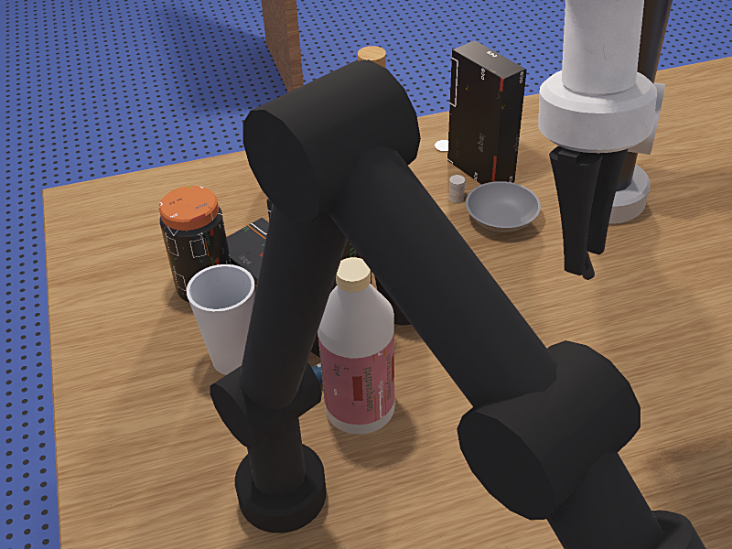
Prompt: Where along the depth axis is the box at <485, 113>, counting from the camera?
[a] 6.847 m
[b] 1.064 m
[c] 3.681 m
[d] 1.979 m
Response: b

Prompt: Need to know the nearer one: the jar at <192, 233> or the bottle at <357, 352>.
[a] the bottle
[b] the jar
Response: a

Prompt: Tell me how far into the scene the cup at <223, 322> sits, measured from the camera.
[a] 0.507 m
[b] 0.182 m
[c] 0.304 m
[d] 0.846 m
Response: d

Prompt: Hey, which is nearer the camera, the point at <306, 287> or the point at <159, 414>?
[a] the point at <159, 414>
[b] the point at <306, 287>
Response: b

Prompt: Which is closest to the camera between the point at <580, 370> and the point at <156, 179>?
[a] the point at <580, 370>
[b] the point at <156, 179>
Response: a

